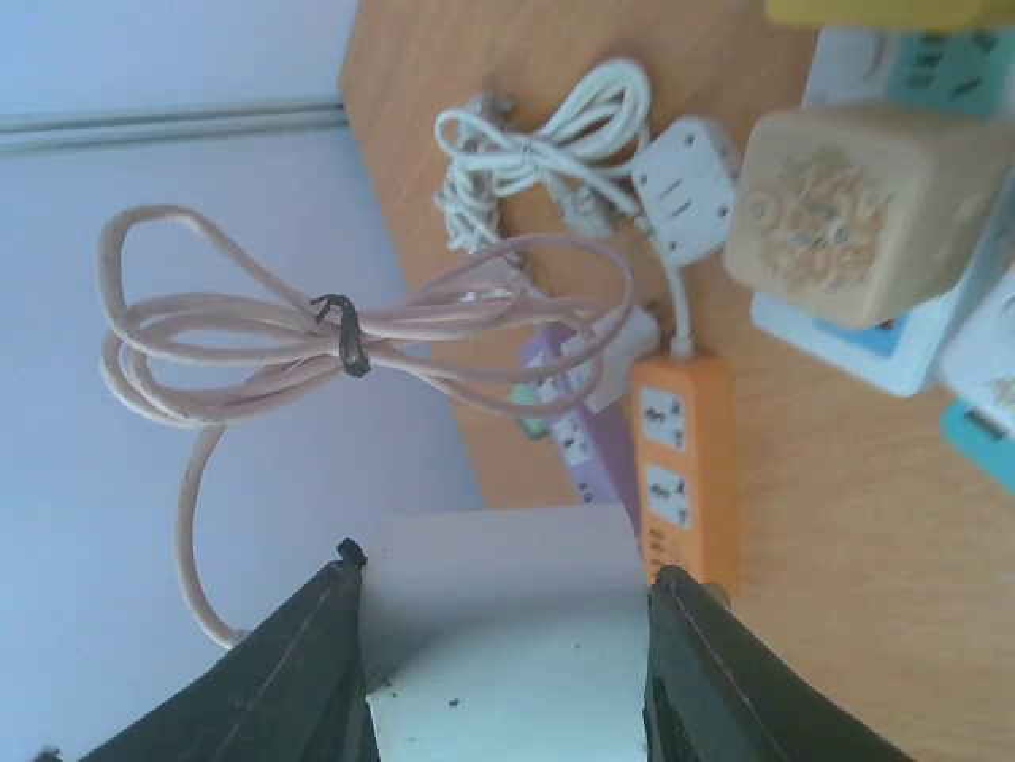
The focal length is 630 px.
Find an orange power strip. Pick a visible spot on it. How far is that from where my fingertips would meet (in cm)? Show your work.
Where the fingertips would meet: pixel (507, 597), depth: about 9.5 cm
Orange power strip: pixel (682, 397), depth: about 33.9 cm
Ahead = object depth - fingertip depth = 33.9 - 9.5 = 24.4 cm
Right of the fingertips: about 9.7 cm
Down from the fingertips: about -2.2 cm
Total distance = sqrt(ahead^2 + right^2 + down^2) = sqrt(24.4^2 + 9.7^2 + (-2.2)^2) = 26.3 cm
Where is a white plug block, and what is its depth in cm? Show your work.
Pixel: (685, 175)
Opposite edges: (670, 125), (714, 251)
Size in the image = sqrt((714 - 670)^2 + (251 - 125)^2) = 133 px
Real size: about 6.7 cm
Depth = focal length * real size / size in the image = 630 * 6.7 / 133 = 31.7 cm
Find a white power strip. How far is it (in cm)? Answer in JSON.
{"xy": [893, 356], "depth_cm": 23.5}
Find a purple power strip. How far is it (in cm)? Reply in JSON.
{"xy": [593, 440], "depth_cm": 42.6}
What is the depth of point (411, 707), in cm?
9.2
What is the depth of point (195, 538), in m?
0.619
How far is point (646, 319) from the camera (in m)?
0.360
